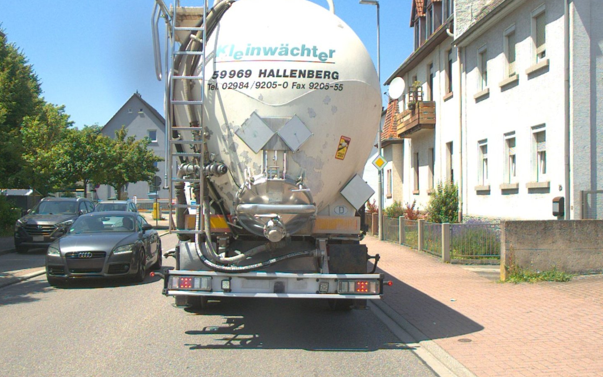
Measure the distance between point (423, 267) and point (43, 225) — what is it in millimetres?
11253

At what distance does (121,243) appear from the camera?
12925 mm

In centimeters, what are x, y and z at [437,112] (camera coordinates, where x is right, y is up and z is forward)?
(555, 297, 2785)

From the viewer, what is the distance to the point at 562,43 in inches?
658

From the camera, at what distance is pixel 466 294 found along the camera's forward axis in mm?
10697

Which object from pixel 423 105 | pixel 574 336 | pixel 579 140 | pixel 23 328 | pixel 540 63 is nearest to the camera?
pixel 574 336

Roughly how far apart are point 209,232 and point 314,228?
3.96ft

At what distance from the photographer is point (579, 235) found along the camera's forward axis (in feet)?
40.1

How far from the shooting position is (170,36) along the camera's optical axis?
7.16 meters

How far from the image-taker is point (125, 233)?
1346cm

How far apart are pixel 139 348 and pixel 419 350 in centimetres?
293

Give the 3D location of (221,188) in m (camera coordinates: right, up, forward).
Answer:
(-0.89, 0.00, 7.36)

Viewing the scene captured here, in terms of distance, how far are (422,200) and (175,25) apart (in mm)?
24739

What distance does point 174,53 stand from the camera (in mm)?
7804

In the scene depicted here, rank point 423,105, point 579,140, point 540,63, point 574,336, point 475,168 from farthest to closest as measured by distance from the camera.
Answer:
point 423,105, point 475,168, point 540,63, point 579,140, point 574,336

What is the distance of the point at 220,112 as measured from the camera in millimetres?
7095

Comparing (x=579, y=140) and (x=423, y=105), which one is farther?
(x=423, y=105)

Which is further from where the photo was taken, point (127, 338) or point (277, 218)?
point (127, 338)

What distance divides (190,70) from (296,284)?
2.44 metres

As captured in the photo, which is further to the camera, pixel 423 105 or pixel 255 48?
pixel 423 105

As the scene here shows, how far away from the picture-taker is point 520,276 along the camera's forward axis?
1180 cm

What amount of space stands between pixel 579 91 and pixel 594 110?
57cm

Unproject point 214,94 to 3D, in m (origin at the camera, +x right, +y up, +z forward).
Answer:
(-0.92, 0.95, 7.11)
